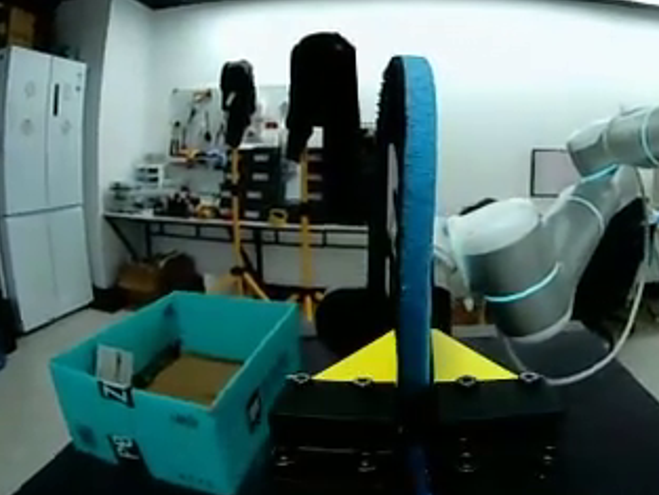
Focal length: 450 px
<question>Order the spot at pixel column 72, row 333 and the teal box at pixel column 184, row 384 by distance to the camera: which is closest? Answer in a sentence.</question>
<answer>Comparing the spot at pixel column 72, row 333 with the teal box at pixel column 184, row 384, the nearer to the camera is the teal box at pixel column 184, row 384.</answer>
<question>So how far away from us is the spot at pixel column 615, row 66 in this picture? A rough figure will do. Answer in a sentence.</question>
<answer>From the lens, the spot at pixel column 615, row 66 is about 2.7 m away.</answer>
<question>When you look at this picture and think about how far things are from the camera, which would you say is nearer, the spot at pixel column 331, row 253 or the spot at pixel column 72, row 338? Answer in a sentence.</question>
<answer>Between the spot at pixel column 331, row 253 and the spot at pixel column 72, row 338, the one closer to the camera is the spot at pixel column 72, row 338.</answer>
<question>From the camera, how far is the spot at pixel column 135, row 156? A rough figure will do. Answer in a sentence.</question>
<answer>The spot at pixel column 135, row 156 appears at a camera distance of 3.7 m.</answer>
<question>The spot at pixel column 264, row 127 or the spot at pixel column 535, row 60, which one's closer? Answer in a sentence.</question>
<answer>Of the spot at pixel column 535, row 60 and the spot at pixel column 264, row 127, nearest the camera position is the spot at pixel column 535, row 60.</answer>
